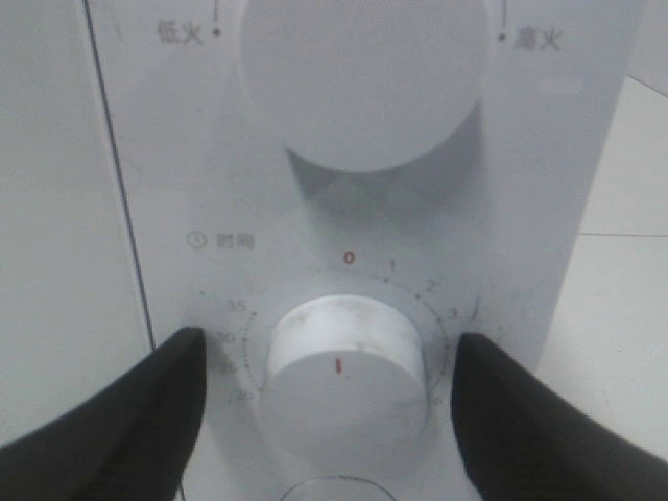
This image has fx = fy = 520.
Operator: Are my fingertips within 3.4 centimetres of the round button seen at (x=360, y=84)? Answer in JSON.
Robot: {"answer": false}
